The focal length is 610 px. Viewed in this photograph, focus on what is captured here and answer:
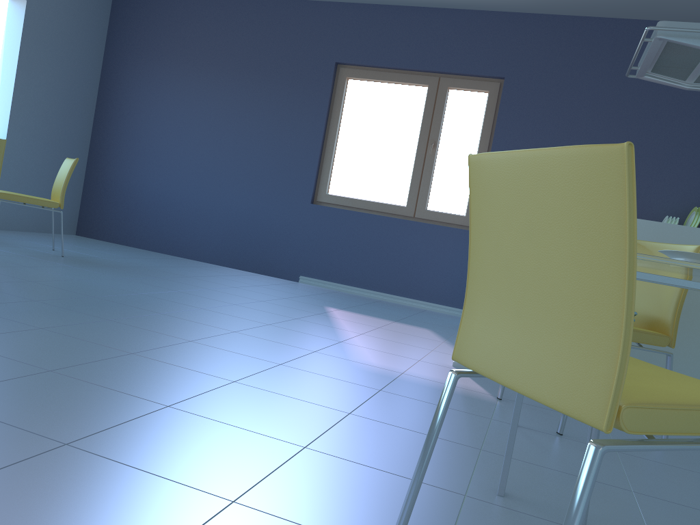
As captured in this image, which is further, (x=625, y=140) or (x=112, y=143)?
(x=112, y=143)

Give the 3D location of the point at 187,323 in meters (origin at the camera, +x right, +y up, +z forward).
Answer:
(-0.72, -0.27, 2.69)

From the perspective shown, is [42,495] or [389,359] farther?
[389,359]

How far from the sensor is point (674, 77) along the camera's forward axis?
3048 millimetres

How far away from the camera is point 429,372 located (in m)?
2.58

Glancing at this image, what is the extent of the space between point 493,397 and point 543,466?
70 cm

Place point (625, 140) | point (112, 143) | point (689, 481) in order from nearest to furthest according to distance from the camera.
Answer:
point (689, 481) → point (625, 140) → point (112, 143)

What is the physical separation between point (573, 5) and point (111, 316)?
3.99 meters

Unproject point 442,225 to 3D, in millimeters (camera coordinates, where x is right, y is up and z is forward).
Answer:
(780, 314, 5107)

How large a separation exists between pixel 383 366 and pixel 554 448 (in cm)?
87

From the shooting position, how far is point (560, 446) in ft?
6.06

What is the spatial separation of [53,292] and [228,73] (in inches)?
134

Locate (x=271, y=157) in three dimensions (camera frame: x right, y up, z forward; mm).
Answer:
(-719, 956, 5524)

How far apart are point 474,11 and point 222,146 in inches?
99.3

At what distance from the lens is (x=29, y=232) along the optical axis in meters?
5.63

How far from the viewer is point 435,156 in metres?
5.12

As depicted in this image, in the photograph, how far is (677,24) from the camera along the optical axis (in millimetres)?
2567

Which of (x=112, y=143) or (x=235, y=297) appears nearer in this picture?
(x=235, y=297)

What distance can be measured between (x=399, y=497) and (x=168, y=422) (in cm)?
58

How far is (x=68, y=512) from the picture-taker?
984 mm

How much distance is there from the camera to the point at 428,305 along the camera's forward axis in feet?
16.6

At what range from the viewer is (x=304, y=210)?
5422mm

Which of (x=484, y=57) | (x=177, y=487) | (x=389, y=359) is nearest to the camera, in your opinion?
(x=177, y=487)
